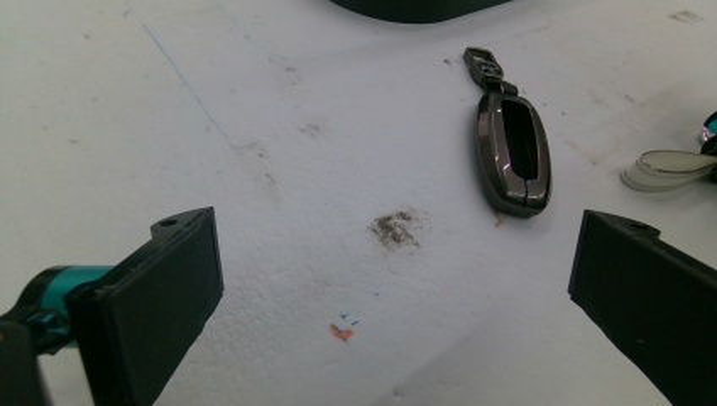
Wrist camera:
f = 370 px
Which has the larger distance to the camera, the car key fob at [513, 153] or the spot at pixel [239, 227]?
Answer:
The car key fob at [513, 153] is farther.
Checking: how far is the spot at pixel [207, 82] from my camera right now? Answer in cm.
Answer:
The spot at pixel [207, 82] sits about 21.2 centimetres away.
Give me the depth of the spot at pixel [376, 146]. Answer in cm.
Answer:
20.3 centimetres from the camera.
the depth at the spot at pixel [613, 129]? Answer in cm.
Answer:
The spot at pixel [613, 129] sits about 25.1 centimetres away.
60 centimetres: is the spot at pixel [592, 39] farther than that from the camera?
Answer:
No
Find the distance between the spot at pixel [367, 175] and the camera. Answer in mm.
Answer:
The depth is 189 millimetres.
